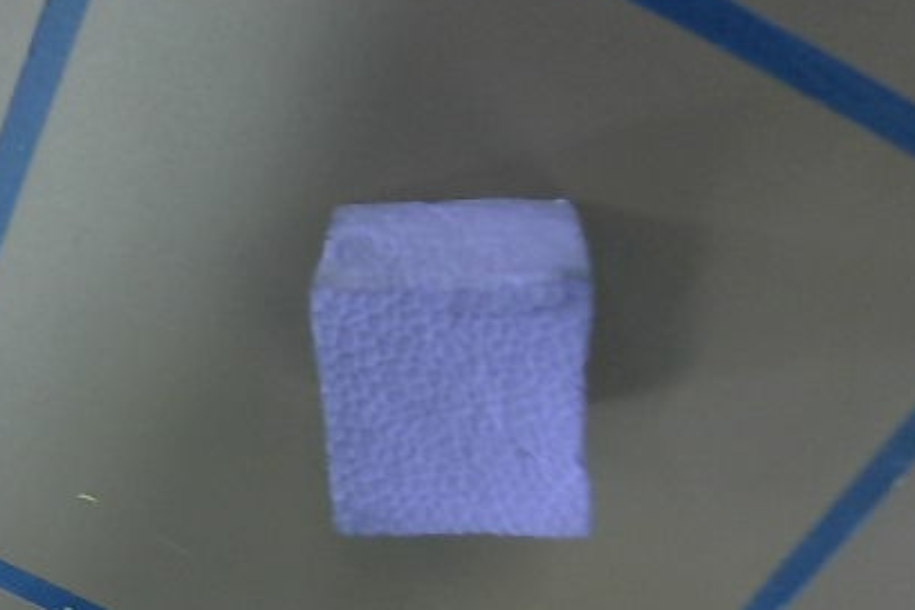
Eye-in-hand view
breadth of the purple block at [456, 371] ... 5.3 cm
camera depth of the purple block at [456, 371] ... 20.6 cm
